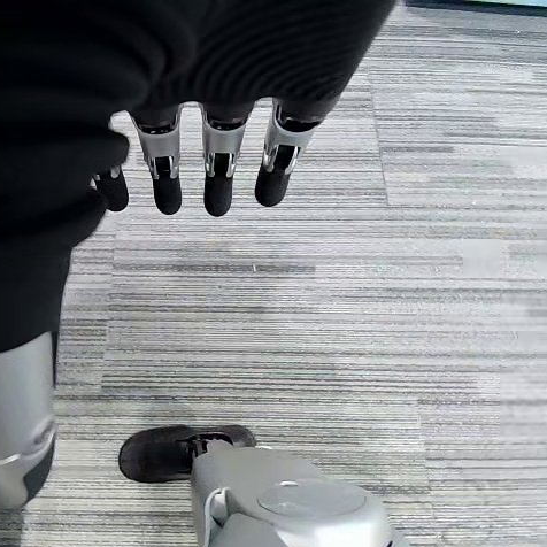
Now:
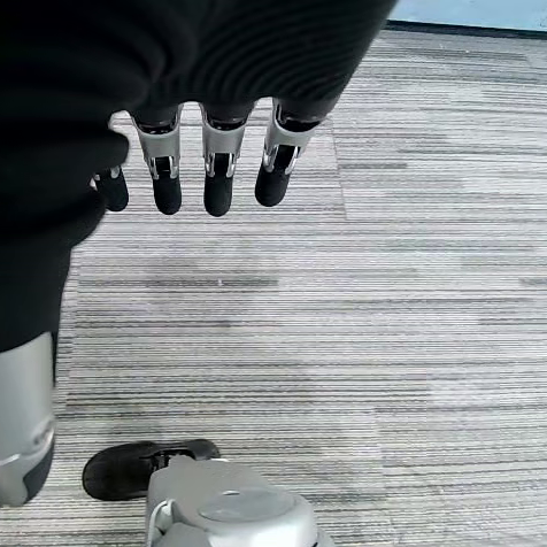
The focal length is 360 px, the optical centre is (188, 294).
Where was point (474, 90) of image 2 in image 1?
[525, 72]
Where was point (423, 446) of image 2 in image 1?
[468, 440]
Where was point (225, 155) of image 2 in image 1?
on the gripper
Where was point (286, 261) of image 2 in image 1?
[324, 247]
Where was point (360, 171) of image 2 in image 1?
[403, 155]
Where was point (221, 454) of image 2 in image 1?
[257, 441]
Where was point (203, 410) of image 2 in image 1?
[238, 396]
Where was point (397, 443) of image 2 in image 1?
[440, 435]
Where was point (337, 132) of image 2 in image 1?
[379, 114]
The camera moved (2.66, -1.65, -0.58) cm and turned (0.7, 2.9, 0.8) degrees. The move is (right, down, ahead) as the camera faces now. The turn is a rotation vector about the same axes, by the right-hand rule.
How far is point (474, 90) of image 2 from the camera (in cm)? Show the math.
Same point in image 1: (525, 72)
Lens distortion: too large to triangulate
Depth by eye: about 71.2 cm
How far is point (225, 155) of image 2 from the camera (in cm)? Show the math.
Same point in image 1: it moves with the camera, so can't triangulate
Depth by eye: about 16.7 cm
